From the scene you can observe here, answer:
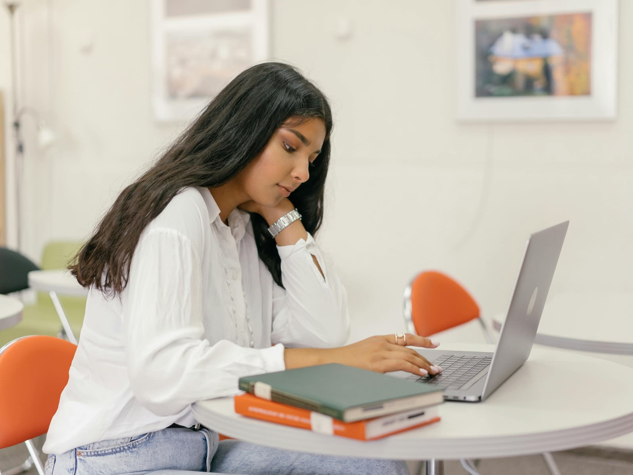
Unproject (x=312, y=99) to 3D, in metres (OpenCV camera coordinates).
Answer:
(-0.01, -0.28, 1.49)

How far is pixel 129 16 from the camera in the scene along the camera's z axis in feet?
13.6

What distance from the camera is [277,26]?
12.3ft

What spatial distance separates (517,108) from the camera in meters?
3.18

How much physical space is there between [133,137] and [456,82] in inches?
75.7

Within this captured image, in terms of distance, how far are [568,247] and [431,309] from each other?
968mm

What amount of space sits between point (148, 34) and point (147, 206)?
3.06 m

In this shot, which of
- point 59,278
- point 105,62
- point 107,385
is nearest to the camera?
point 107,385

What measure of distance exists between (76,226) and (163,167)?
128 inches

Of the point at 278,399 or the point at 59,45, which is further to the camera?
the point at 59,45

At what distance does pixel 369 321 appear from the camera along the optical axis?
11.9 feet

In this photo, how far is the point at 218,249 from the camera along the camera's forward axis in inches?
58.4

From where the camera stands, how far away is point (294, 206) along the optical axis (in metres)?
1.84

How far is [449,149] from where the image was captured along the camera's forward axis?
3.36m

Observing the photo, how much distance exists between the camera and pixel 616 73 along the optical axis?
299 cm

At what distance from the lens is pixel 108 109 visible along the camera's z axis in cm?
427

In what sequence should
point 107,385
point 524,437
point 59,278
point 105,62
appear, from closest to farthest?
1. point 524,437
2. point 107,385
3. point 59,278
4. point 105,62

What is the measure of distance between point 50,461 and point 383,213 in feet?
7.88

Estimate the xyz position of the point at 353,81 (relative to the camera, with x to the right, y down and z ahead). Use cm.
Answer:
(18, -77, 356)

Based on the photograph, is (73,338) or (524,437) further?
(73,338)

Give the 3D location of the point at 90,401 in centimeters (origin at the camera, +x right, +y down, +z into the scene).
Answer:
(-43, 31, 137)

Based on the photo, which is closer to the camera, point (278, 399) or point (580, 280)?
point (278, 399)

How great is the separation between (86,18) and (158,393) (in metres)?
3.68
